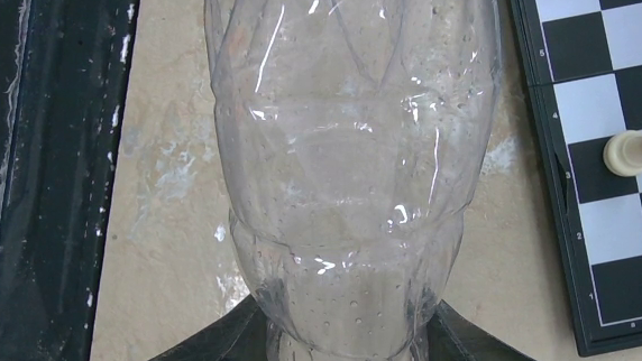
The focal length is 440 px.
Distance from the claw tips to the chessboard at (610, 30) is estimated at 22.9 centimetres.
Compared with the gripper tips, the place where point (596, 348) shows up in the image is lower.
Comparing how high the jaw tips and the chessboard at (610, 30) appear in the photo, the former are lower.
